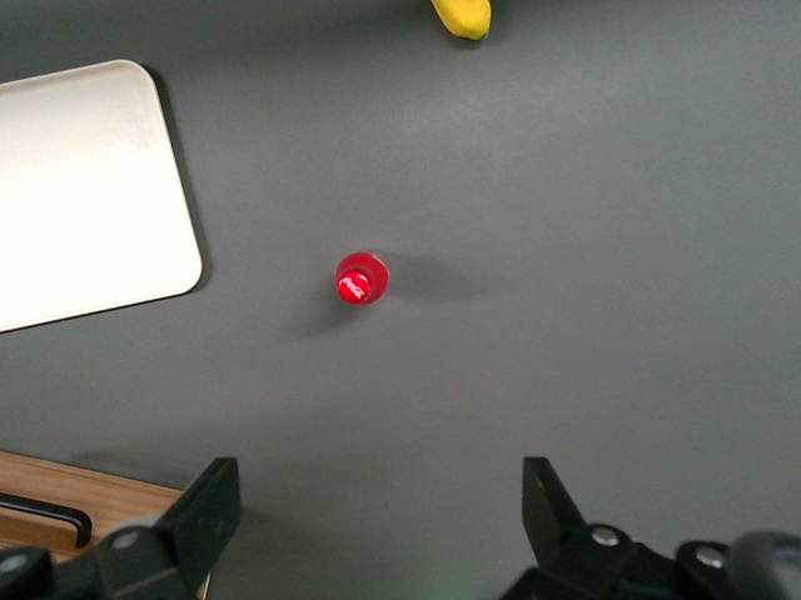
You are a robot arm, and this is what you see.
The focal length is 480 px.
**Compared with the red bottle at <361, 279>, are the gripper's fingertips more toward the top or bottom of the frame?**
bottom

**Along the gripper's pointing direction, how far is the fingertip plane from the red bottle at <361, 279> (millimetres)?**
274 mm

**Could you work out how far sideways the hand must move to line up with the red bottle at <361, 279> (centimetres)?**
3.1 cm left

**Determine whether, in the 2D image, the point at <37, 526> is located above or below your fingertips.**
below

